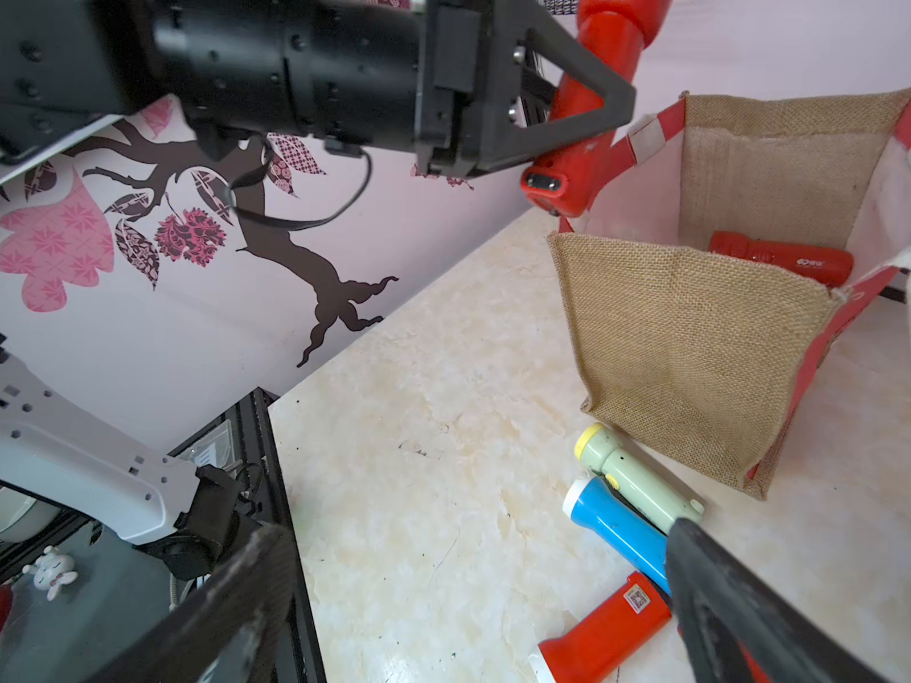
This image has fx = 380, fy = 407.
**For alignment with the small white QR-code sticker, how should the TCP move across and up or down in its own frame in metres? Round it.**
right: 0.13, then down: 0.24

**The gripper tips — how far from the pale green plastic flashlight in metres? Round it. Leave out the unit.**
0.33

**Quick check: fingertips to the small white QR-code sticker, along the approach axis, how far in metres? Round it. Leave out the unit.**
0.13

